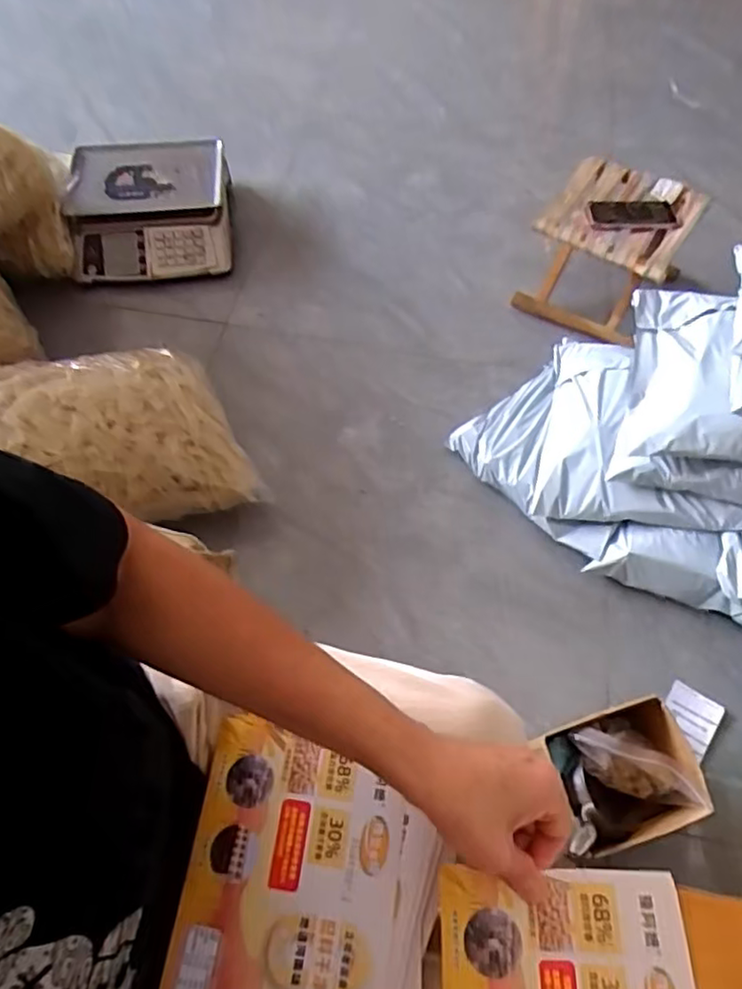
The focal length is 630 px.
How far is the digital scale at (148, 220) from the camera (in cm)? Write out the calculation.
Endpoints: (62, 211), (230, 211)
Real size ≈ 37.0 cm
Apparent size = 230 - 62 = 168 px
Distance from the camera = focal length · real size / apparent size = 630 · 37.0 / 168 = 138.8 cm
